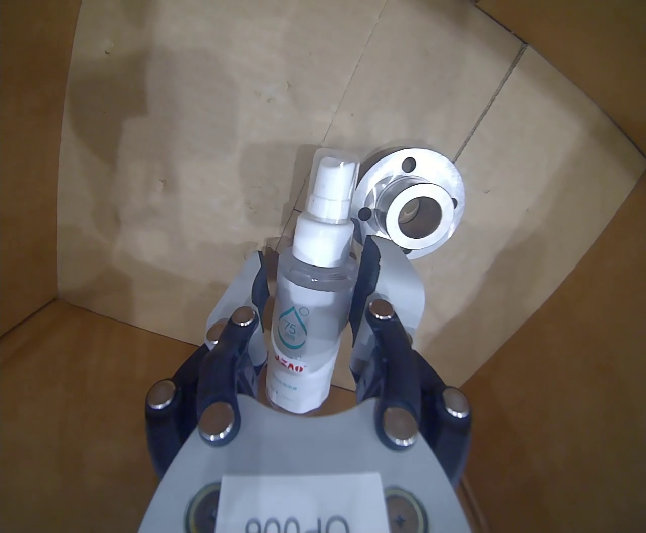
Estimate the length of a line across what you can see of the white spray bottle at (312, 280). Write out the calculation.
Actual size ≈ 3.3 cm
Endpoints: (277, 273), (352, 289)
Apparent size = √((352 - 277)² + (289 - 273)²) = 77 px
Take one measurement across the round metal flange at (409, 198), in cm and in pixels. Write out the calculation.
Actual size ≈ 4.5 cm
Endpoints: (395, 243), (426, 148)
Apparent size = √((426 - 395)² + (243 - 148)²) = 100 px
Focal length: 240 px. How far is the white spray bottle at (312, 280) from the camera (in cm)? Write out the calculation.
Distance from the camera = focal length × actual size / apparent size = 240 × 3.3 / 77 = 10.3 cm
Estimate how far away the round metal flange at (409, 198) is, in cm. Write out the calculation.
Distance from the camera = focal length × actual size / apparent size = 240 × 4.5 / 100 = 10.8 cm
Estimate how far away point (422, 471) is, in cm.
4.9
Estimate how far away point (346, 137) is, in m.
0.107
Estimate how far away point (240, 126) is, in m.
0.105
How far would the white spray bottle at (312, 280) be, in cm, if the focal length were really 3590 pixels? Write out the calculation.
Distance from the camera = focal length × actual size / apparent size = 3590 × 3.3 / 77 = 153.9 cm
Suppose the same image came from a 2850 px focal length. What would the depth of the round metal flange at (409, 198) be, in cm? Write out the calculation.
Distance from the camera = focal length × actual size / apparent size = 2850 × 4.5 / 100 = 128.2 cm
